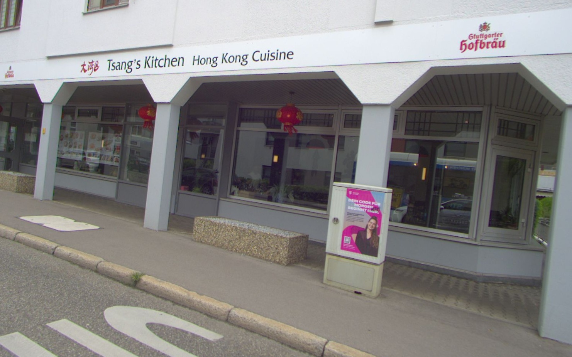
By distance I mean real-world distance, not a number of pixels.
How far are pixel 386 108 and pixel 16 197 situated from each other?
9376mm

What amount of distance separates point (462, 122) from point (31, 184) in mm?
11415

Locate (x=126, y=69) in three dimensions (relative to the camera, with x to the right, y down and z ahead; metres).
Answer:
(-3.50, -2.30, 8.07)

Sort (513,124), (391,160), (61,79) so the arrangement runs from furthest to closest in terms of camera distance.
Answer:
(61,79)
(513,124)
(391,160)

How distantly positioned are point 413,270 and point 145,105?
9043mm

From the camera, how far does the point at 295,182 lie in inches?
518

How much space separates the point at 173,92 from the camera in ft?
24.4

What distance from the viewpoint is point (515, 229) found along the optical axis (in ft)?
29.7

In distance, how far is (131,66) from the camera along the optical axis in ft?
26.2

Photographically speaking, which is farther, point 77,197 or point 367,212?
point 77,197

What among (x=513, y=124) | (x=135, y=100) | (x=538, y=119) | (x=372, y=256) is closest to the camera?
(x=372, y=256)

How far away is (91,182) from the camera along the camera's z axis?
40.3ft

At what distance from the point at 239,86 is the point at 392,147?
356 centimetres

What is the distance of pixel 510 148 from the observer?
24.4ft

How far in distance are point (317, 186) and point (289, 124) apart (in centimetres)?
713

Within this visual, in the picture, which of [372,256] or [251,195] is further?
[251,195]

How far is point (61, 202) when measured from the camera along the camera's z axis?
9.77 m

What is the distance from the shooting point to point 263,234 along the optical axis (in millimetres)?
6349

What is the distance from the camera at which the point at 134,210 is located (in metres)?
10.0

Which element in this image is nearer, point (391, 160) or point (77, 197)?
point (391, 160)

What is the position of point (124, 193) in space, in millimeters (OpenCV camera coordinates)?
(-5029, 440, 11441)

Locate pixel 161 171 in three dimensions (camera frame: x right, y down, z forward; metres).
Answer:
(-2.52, -0.14, 7.52)

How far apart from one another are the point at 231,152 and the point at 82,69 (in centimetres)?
408
